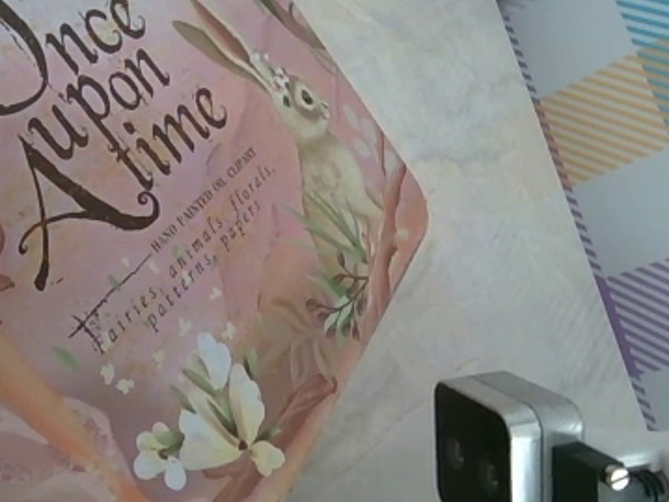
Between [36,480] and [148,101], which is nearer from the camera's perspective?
[36,480]

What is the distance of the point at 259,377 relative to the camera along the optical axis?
162 millimetres

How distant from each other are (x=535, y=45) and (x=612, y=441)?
23.30 inches

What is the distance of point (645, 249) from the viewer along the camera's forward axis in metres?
0.66

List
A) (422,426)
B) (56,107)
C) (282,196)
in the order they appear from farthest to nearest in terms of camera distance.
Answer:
1. (422,426)
2. (282,196)
3. (56,107)

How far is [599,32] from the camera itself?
2.251ft

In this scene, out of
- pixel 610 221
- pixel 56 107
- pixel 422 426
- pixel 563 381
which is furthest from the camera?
pixel 610 221

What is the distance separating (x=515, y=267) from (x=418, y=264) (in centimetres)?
12.3

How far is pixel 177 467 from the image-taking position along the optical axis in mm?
137

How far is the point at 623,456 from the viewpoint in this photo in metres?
0.18

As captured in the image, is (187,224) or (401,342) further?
(401,342)

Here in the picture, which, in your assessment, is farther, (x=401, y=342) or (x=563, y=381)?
(x=563, y=381)

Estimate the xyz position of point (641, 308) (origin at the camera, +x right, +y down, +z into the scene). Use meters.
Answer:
(0.265, 0.051, 0.664)

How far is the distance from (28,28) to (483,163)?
415mm

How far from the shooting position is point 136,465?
0.13 m

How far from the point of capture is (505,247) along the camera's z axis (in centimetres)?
50.4

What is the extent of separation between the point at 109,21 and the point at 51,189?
1.89 inches

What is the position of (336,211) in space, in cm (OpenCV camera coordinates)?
(0.0, -1.1, 20.6)

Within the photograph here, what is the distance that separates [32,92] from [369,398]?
0.751ft

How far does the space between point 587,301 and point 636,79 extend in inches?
8.36

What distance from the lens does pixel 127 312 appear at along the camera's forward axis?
14.0 cm

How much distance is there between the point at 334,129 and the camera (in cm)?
22.0

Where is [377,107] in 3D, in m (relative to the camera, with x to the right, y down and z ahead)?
(0.024, -0.083, 0.433)
